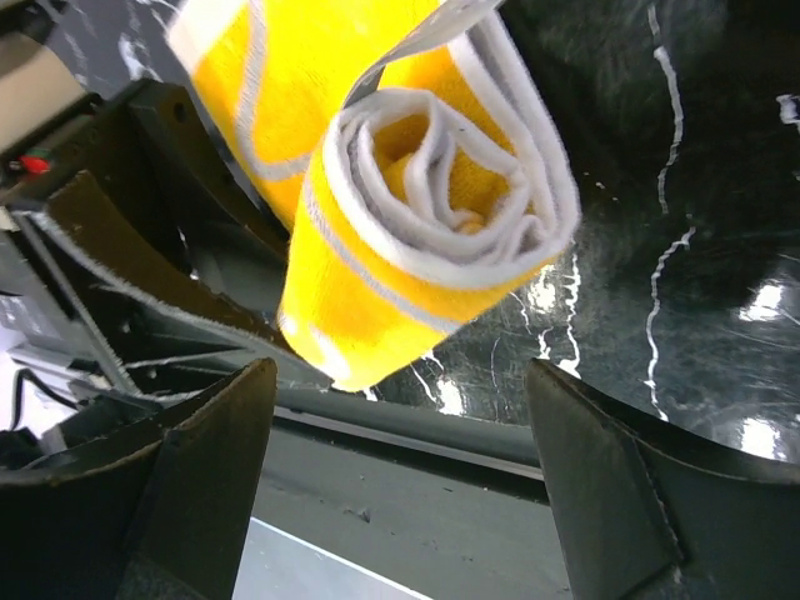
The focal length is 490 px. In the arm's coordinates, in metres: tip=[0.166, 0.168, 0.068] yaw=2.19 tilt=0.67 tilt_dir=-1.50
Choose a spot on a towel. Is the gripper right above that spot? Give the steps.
Towel: pixel (390, 128)
Spot straight below the gripper: (484, 290)
Offset right in the image: about -0.004 m
Offset up in the image: about 0.069 m
Image right, in the arm's axes = (cos(yaw), sin(yaw)) = (cos(2.19), sin(2.19)) = (-0.580, 0.814)
Image up, in the arm's axes = (-sin(yaw), cos(yaw)) = (-0.814, -0.580)
Move = offset right * image right + offset up * image up = -0.004 * (-0.580, 0.814) + 0.069 * (-0.814, -0.580) = (-0.054, -0.043) m
Goal = tip + move = (0.166, 0.168) + (-0.054, -0.043) = (0.112, 0.125) m
Distance to move = sqrt((-0.054)^2 + (-0.043)^2) = 0.069 m
Lined up (within 0.02 m)? 0.069 >= 0.02, so no
